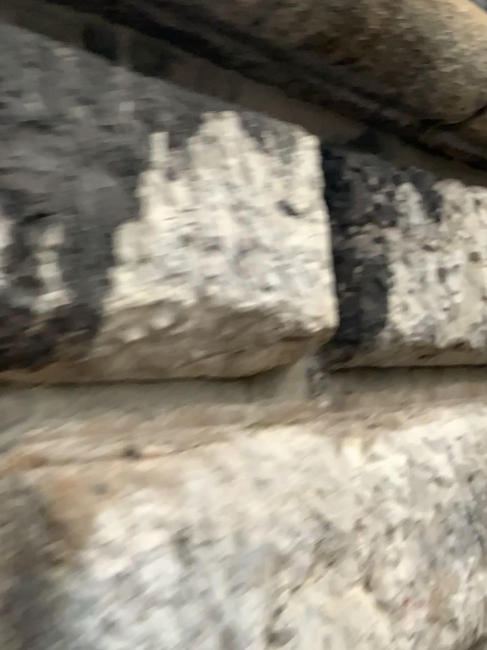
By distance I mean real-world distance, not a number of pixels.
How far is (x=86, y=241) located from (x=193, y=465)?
0.86 feet

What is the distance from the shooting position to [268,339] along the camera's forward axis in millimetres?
1017

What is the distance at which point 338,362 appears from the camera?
1221 millimetres

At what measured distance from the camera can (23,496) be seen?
785 mm

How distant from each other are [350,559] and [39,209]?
0.58 m

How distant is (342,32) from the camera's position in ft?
3.52

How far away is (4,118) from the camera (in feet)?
2.44

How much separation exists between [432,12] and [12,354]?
775mm

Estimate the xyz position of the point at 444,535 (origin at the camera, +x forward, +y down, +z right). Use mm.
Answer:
(1231, 311, 297)

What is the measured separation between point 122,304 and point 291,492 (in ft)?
1.04

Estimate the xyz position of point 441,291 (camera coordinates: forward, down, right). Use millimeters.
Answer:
(1355, -54, 321)

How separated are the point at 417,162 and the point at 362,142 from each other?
13 cm

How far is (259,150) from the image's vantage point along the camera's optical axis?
102 cm

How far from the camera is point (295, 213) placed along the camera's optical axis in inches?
41.9

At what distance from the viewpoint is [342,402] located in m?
1.22

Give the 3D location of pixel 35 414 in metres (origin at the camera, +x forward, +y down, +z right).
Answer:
(0.84, 0.09, -0.20)

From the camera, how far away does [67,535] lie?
2.51 feet

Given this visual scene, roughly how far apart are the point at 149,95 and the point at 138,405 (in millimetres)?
336
